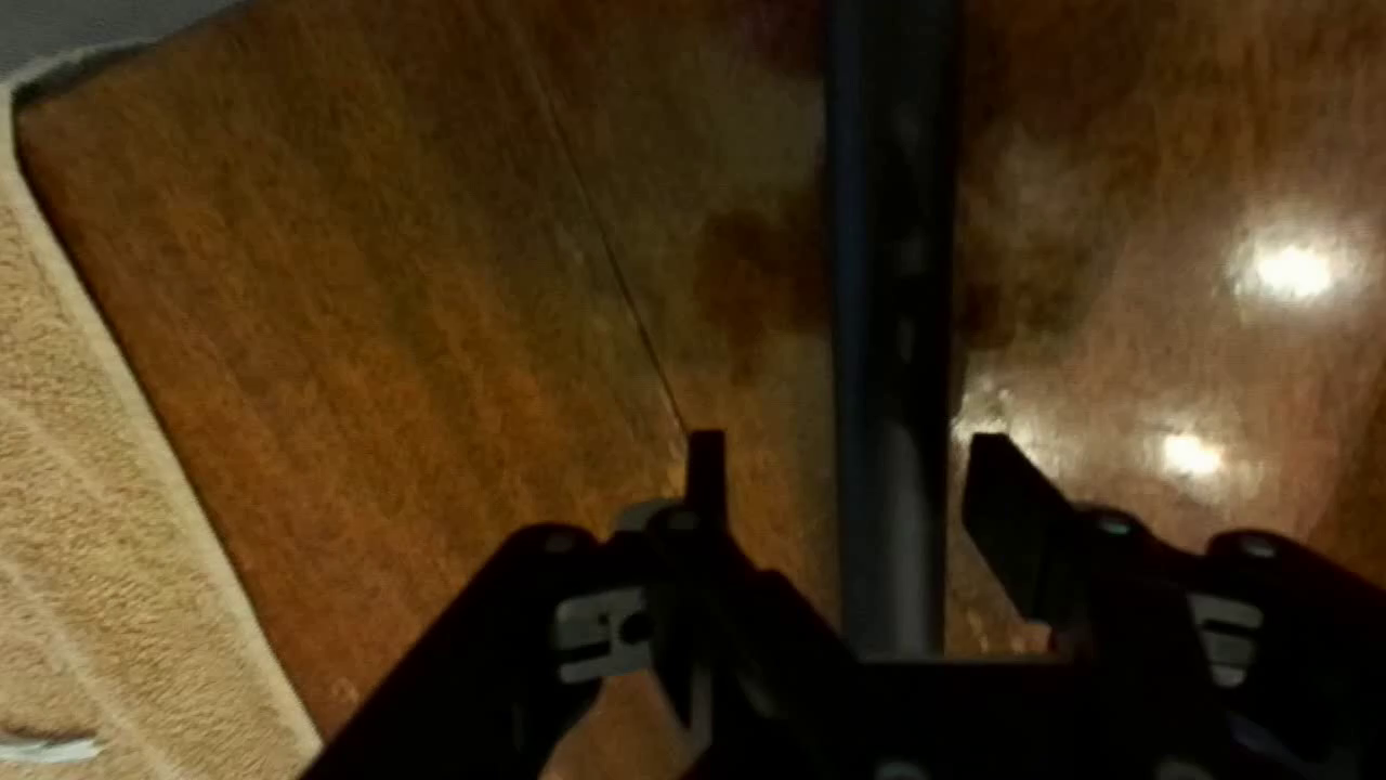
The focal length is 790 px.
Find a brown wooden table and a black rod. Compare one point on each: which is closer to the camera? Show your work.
Brown wooden table: pixel (433, 325), depth ≈ 19.9 cm
Black rod: pixel (894, 325), depth ≈ 15.6 cm
Depths: 15.6 < 19.9
Closer: black rod
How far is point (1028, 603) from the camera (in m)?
0.137
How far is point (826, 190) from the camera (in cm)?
17.0
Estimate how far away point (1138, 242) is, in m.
0.165
